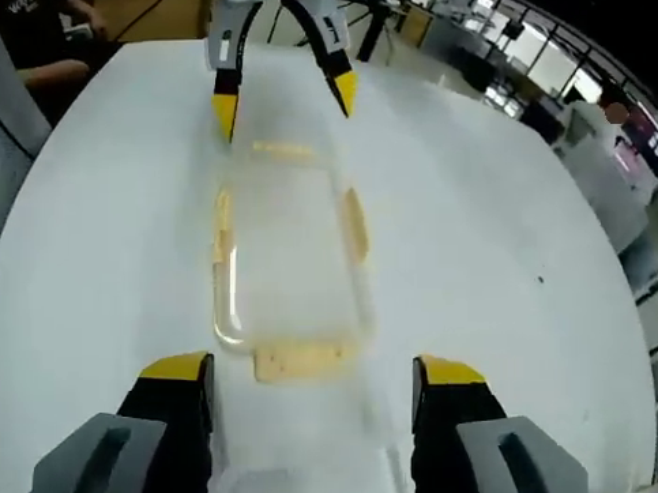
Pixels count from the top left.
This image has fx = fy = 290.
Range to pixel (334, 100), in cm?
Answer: about 36.4 centimeters
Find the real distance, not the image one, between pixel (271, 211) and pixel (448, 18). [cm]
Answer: about 561.0 centimeters
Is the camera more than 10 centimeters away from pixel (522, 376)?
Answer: yep
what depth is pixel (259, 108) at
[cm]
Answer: about 30.4 centimeters
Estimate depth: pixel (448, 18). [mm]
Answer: about 3554 millimeters
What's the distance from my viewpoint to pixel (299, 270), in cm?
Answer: about 20.7 centimeters
